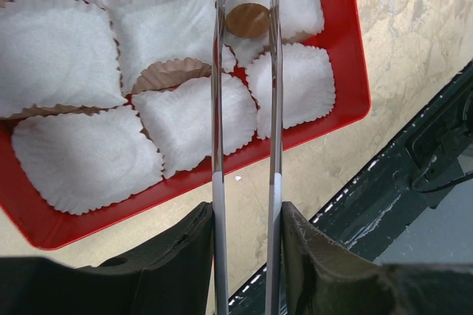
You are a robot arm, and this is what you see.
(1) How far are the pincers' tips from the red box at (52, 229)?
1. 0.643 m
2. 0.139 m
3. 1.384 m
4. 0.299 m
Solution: 2
